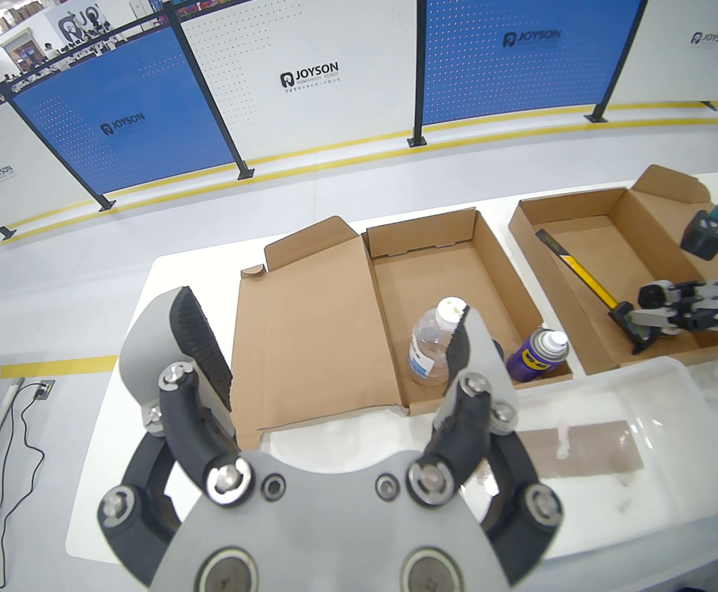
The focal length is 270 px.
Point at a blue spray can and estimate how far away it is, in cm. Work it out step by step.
Position in the image: (538, 350)
Opposite edges: (525, 340), (551, 371)
Span in pixels = √((551 − 525)² + (371 − 340)²) = 40 px
Actual span ≈ 4.7 cm
Distance = focal length × actual span / span in pixels = 270 × 4.7 / 40 = 31.7 cm
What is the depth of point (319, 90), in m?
1.873
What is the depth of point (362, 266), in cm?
46.2
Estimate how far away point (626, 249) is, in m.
0.461
